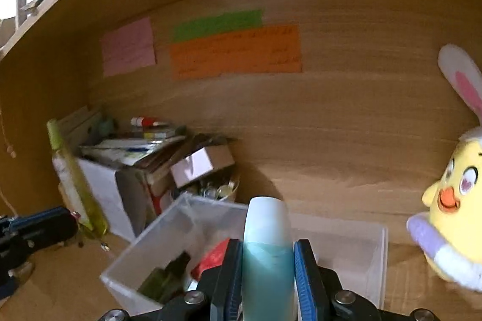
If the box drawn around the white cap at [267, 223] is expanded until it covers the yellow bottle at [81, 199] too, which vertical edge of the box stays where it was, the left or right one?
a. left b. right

b

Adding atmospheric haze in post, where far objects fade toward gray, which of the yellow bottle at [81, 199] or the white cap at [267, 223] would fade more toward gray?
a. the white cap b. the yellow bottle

b

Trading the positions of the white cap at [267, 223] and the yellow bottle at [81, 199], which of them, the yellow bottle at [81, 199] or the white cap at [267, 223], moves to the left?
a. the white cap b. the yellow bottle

a

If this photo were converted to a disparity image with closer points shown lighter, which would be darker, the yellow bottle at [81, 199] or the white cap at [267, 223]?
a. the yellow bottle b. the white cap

a

